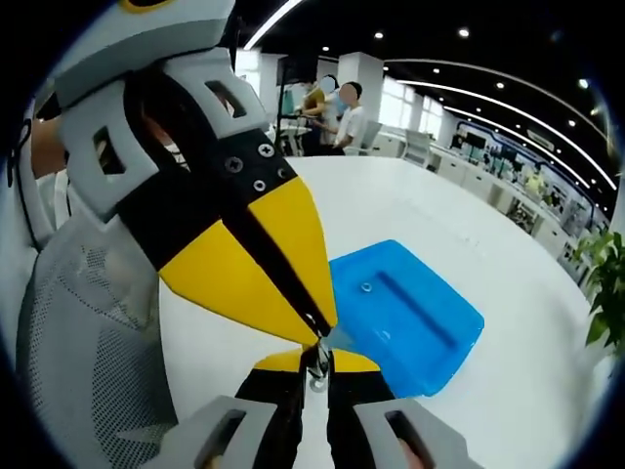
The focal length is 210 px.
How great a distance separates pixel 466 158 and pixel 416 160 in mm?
2324

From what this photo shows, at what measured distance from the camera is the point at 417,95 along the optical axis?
12.301ft

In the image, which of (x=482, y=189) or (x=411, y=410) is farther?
(x=482, y=189)

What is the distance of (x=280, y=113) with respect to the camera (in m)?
1.551

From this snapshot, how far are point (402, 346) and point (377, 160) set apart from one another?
0.885 metres

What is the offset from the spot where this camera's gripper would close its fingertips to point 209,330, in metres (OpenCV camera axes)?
(-0.120, 0.029, 0.066)

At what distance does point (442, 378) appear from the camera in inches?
4.67

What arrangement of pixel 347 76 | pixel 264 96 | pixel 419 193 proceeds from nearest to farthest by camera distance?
1. pixel 419 193
2. pixel 347 76
3. pixel 264 96

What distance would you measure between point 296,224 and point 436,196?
70.3 centimetres

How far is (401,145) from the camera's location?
2466 millimetres

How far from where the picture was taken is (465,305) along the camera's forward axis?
18.1 cm

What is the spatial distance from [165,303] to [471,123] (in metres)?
6.867

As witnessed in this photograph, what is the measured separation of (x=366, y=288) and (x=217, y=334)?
18.9cm

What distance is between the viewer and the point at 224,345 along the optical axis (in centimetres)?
18.2

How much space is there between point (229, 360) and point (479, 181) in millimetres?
2656

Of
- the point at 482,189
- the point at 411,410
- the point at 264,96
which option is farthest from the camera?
the point at 264,96

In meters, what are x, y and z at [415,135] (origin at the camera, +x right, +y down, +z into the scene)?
(1.328, -1.489, 2.218)

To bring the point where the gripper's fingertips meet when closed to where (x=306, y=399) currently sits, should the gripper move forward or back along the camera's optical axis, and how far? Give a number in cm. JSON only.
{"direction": "forward", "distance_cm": 2.3}

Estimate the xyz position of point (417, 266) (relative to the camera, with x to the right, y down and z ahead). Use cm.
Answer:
(12.7, 2.3, 23.4)

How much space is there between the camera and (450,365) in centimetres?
13.2

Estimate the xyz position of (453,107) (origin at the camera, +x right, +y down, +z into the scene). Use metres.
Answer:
(3.932, -3.973, 3.867)

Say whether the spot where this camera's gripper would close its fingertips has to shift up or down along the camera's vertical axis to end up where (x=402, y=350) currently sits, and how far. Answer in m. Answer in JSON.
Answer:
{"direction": "down", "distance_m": 0.050}

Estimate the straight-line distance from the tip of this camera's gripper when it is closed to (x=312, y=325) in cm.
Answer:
7.6

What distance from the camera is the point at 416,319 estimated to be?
0.223m

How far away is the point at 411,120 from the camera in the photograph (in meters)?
4.126

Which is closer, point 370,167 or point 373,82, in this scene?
point 370,167

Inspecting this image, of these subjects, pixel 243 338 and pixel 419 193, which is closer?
pixel 243 338
